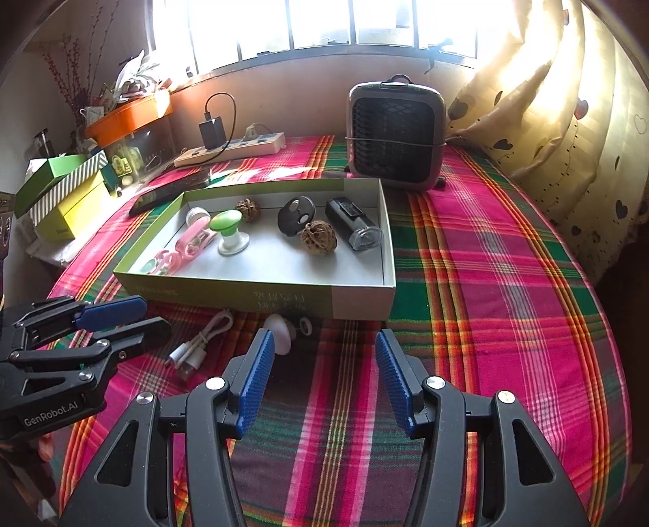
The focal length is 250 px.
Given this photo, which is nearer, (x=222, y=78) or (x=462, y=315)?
(x=462, y=315)

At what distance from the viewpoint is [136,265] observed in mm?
201

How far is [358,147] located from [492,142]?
0.355 metres

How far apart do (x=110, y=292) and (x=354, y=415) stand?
278 millimetres

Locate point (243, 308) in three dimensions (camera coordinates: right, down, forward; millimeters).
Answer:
(-56, 26, 172)

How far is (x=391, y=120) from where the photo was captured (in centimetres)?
23.1

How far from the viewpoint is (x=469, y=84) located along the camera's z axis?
0.320 m

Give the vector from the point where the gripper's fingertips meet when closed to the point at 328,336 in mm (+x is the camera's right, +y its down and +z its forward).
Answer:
(3, 6, 32)

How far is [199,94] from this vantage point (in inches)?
19.05

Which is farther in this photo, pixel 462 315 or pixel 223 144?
pixel 223 144

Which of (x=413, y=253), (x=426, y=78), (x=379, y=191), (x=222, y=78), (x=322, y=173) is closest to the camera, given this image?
(x=413, y=253)

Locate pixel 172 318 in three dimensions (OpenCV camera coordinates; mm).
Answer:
(-125, 39, 180)

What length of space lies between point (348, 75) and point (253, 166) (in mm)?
300

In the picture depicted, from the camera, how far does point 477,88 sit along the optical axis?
12.41 inches

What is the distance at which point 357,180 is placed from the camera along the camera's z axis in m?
0.241

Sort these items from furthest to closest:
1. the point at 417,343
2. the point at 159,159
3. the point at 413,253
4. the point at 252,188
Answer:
the point at 159,159, the point at 252,188, the point at 413,253, the point at 417,343

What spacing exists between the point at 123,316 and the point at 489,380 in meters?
0.252

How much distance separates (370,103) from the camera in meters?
0.226

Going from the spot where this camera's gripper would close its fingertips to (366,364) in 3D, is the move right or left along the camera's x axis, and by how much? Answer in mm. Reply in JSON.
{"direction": "right", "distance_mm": 26}

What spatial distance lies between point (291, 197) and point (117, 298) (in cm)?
22.6

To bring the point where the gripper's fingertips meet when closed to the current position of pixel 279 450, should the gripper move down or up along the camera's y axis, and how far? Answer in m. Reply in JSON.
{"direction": "down", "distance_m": 0.062}

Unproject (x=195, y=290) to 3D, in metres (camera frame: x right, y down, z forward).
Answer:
(-0.092, 0.013, 0.164)

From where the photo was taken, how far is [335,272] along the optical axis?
0.653 feet

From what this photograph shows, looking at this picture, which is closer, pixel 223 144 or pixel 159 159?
pixel 223 144

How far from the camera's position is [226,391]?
0.238 ft

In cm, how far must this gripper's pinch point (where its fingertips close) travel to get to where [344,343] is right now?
3.2

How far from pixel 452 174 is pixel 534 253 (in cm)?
19.3
